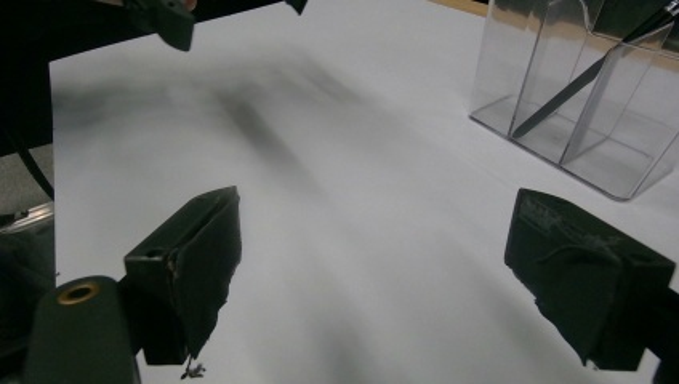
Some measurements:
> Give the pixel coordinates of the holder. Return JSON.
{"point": [577, 88]}
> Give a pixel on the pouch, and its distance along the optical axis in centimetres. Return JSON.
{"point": null, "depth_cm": null}
